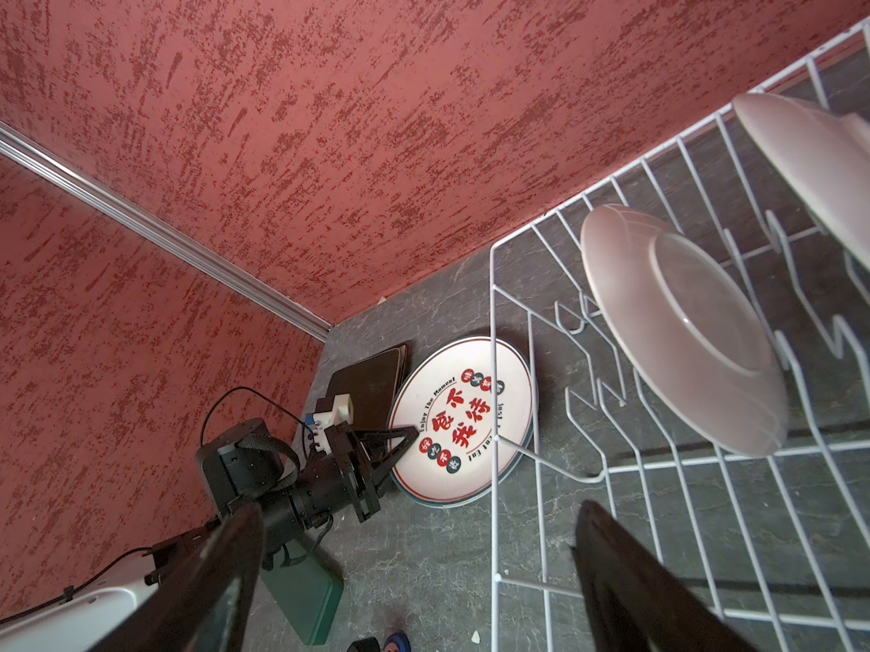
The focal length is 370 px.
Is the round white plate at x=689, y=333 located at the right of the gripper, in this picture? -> yes
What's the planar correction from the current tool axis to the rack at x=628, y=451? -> right by 18.8 centimeters and down by 15.1 centimeters
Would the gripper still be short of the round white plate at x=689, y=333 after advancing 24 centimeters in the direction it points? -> no
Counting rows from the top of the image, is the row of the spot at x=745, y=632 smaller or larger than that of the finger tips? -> larger
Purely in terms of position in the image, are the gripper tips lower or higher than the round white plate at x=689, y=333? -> lower
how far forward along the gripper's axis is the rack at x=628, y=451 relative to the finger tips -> 16.9 centimeters
